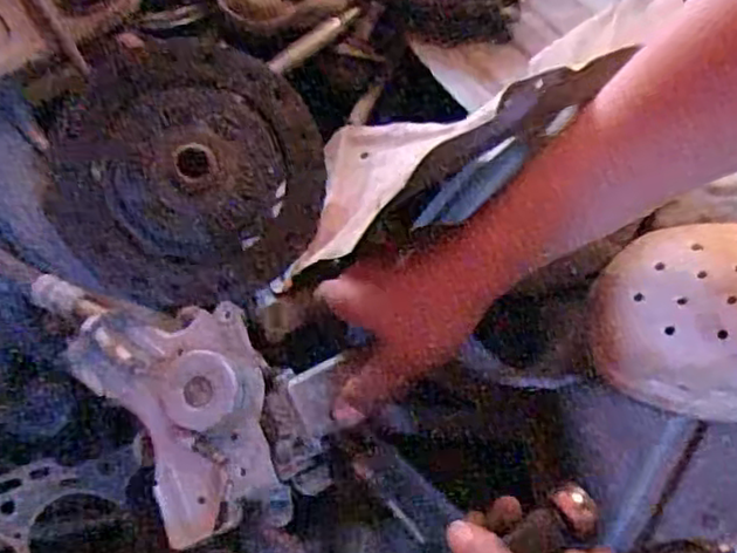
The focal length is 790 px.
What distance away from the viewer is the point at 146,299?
536mm

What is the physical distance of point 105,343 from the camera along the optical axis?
477 mm

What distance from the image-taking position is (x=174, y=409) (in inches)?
18.06

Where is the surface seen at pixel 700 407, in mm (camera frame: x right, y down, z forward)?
(172, 68, 409)

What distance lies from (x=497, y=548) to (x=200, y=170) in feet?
1.060

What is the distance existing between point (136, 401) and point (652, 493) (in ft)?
0.995

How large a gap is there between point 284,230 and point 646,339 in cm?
26.2

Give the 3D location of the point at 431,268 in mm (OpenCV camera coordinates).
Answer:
(32, -4, 407)

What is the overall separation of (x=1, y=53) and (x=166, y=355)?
0.851 feet

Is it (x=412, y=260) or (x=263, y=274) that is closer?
(x=412, y=260)

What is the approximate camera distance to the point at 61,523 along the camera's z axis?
585mm

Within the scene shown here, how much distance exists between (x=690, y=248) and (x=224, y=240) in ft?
0.985

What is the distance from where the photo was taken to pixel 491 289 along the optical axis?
0.393 m

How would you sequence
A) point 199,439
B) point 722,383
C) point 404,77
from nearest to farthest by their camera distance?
1. point 722,383
2. point 199,439
3. point 404,77

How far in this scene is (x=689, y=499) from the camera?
429mm

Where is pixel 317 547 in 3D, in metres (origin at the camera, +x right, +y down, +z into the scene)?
(-0.031, 0.164, 0.477)

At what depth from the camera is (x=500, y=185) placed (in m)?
0.381

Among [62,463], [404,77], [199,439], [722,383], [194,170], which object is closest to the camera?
[722,383]

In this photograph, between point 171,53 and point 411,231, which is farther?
point 171,53

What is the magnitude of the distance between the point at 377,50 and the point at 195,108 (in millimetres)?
217

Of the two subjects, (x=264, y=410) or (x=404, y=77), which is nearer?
(x=264, y=410)

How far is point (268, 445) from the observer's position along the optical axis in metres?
0.458

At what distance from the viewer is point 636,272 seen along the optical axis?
1.358 feet
